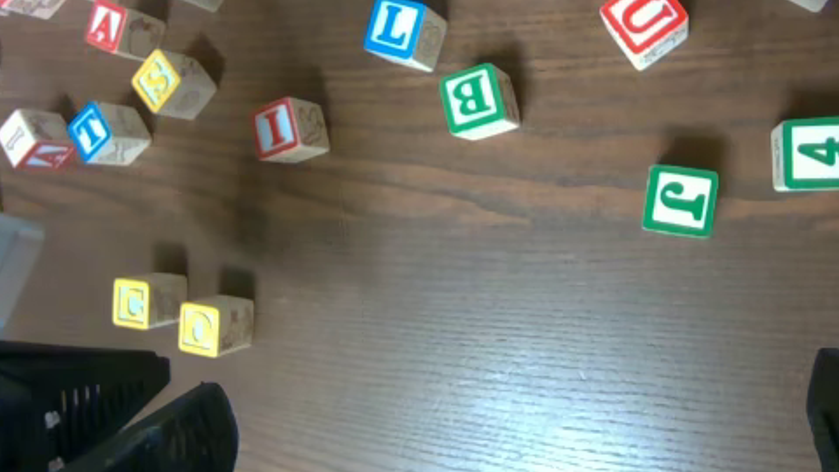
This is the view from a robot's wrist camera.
### Judging by the image, how wide do you think the blue-lettered cube at pixel (408,28) is?
[A] 4.0 cm
[B] 1.5 cm
[C] 2.5 cm
[D] 0.9 cm
A

### In this picture, how far from the camera is the green-lettered cube at pixel (815,142)?
[A] 37.9 cm
[B] 60.2 cm
[C] 23.9 cm
C

### what is distance of the blue-lettered cube at pixel (408,28) to the camera
[A] 29.6 cm
[B] 16.2 cm
[C] 8.8 cm
[D] 54.3 cm
A

